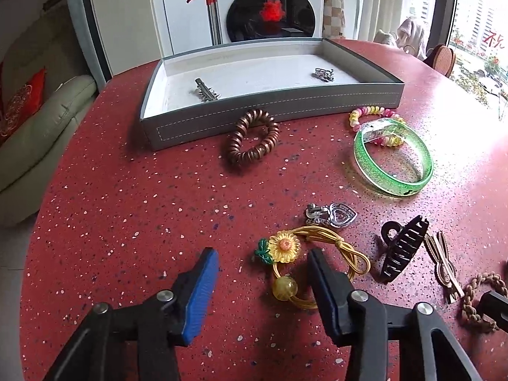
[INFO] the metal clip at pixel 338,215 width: 1.5 centimetres
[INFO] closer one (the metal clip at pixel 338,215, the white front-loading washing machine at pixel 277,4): the metal clip
